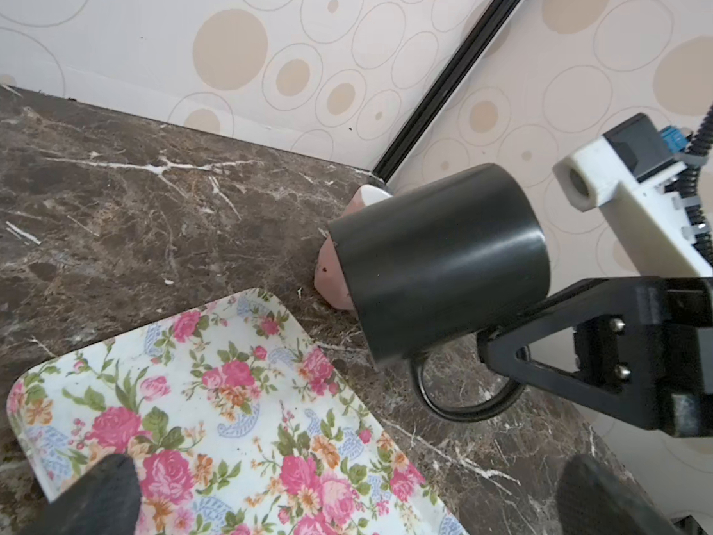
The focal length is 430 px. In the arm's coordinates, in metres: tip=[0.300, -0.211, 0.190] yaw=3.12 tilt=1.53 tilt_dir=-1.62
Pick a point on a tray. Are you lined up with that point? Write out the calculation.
Tray: at (295, 520)
Spot straight below the gripper: below the image
Gap right in the image: about 0.078 m
Gap up in the image: about 0.097 m
Image right, in the arm's axes = (cos(yaw), sin(yaw)) = (cos(3.12), sin(3.12)) = (-1.000, 0.022)
Image up, in the arm's axes = (-sin(yaw), cos(yaw)) = (-0.022, -1.000)
Move = gap right * image right + gap up * image up = 0.078 * (-1.000, 0.022) + 0.097 * (-0.022, -1.000) = (-0.080, -0.095) m
Goal = tip + move = (0.300, -0.211) + (-0.080, -0.095) = (0.220, -0.306) m
Distance to move = sqrt((-0.080)^2 + (-0.095)^2) = 0.124 m
Lined up (within 0.02 m)? 0.124 >= 0.02, so no
